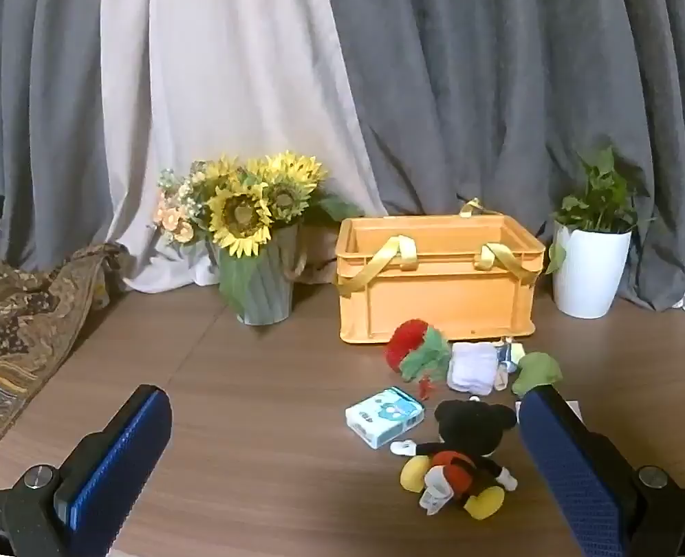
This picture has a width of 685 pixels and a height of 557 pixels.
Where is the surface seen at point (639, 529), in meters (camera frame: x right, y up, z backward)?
(0.051, -0.044, -0.049)

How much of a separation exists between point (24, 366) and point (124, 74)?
0.552 meters

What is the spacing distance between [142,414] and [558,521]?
1.210ft

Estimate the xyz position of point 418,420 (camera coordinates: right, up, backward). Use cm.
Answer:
(8.3, -15.6, -44.2)

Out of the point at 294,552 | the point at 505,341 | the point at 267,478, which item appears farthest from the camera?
the point at 505,341

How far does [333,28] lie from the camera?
676mm

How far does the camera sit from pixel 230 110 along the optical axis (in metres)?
0.672

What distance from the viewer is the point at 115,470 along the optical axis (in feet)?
0.242

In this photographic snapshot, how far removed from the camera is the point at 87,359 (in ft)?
1.927

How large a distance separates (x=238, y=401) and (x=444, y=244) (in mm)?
425

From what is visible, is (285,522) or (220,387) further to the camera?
(220,387)

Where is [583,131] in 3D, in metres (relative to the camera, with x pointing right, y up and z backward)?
(0.422, 0.254, -0.621)

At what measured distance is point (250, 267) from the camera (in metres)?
0.544

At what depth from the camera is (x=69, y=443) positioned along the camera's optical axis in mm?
415

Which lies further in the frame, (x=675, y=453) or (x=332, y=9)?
(x=332, y=9)

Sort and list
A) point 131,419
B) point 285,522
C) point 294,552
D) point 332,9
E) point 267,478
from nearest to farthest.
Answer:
point 131,419
point 294,552
point 285,522
point 267,478
point 332,9

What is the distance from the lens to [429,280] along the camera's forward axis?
56.2cm

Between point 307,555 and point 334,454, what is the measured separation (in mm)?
125

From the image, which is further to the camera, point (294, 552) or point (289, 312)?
point (289, 312)

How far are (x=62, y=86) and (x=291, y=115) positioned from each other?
0.494m

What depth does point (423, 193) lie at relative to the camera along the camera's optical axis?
0.738 metres

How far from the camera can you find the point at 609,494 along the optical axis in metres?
0.060

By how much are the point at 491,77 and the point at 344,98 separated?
10.64 inches
